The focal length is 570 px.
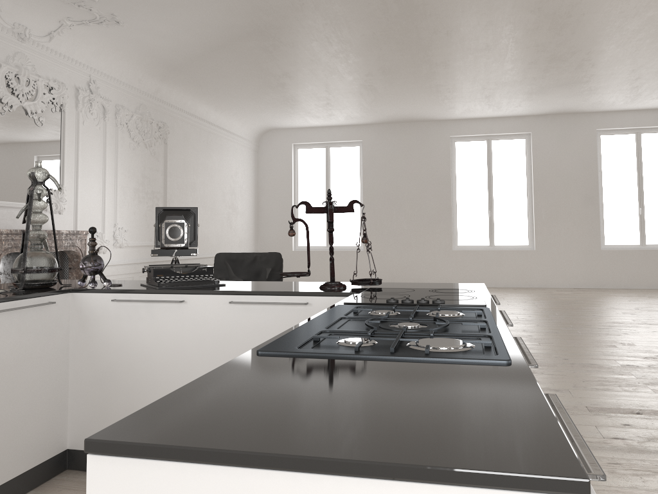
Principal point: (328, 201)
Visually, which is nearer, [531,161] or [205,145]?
[205,145]

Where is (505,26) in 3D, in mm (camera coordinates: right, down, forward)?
(2261, -2247, 7282)

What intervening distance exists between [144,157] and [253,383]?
8.58m

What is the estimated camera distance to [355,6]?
661 cm

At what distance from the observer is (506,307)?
29.5 feet

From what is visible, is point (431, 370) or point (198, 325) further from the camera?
point (198, 325)

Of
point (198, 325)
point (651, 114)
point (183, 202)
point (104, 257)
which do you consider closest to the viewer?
point (198, 325)

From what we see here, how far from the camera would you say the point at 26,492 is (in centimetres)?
254

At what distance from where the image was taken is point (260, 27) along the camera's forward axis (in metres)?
7.25

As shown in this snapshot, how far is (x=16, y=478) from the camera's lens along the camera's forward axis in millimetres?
2484

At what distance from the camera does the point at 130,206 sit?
8.61 meters

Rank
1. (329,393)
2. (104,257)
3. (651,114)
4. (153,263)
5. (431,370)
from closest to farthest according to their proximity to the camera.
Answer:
(329,393)
(431,370)
(104,257)
(153,263)
(651,114)

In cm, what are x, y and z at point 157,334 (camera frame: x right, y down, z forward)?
(-82, 64, 273)

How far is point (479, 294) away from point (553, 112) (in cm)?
1126

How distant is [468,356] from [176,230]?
5.76 m

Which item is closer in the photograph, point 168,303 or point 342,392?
point 342,392

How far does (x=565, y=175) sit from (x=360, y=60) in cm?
629

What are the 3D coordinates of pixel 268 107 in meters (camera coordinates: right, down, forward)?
(-1.23, -1.94, 11.66)

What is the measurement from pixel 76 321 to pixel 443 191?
10983 millimetres

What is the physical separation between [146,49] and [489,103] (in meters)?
6.83

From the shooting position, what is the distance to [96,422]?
278cm

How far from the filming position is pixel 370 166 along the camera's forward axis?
13.5 metres

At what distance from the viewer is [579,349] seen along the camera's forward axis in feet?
18.5
